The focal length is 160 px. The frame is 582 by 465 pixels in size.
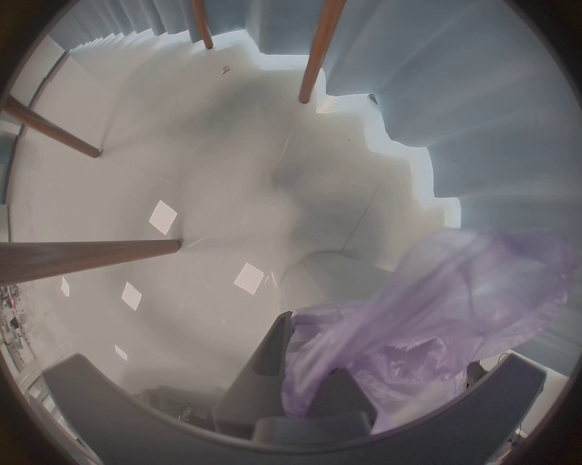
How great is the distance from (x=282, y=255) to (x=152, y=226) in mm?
291

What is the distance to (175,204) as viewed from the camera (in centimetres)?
27.6

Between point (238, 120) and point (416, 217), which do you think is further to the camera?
point (416, 217)

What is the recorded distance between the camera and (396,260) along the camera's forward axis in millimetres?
365

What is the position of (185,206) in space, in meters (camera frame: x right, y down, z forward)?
(-0.213, -0.055, 0.280)

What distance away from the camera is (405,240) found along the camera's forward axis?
36.3 centimetres

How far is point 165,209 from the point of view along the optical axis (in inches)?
10.76

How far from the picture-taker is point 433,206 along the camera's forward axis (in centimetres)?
37.5

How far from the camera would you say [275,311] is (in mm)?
326

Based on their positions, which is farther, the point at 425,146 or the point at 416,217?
the point at 416,217

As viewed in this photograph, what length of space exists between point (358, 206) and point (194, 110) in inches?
17.05

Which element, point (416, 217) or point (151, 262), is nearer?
point (151, 262)

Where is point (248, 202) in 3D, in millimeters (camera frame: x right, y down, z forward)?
(-83, -60, 298)

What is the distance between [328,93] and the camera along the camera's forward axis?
270mm

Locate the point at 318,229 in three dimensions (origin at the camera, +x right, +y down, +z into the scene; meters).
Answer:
(0.057, -0.008, 0.323)

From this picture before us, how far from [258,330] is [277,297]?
3.96 inches

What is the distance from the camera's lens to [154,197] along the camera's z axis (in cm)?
26.7

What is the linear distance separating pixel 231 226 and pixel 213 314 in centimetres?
20.3

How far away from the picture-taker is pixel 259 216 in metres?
0.304

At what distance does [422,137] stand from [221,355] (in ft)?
2.350

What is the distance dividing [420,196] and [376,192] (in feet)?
0.546
